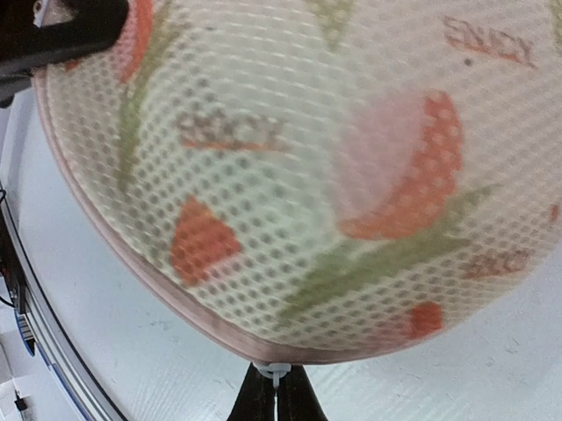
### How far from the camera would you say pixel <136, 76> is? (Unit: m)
Looks like 0.063 m.

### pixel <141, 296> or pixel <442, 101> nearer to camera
Looks like pixel <442, 101>.

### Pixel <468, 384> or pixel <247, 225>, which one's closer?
Pixel <247, 225> is the nearer one.

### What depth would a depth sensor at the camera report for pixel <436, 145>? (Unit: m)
That's 0.056 m.

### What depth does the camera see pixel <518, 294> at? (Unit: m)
Around 0.083 m.

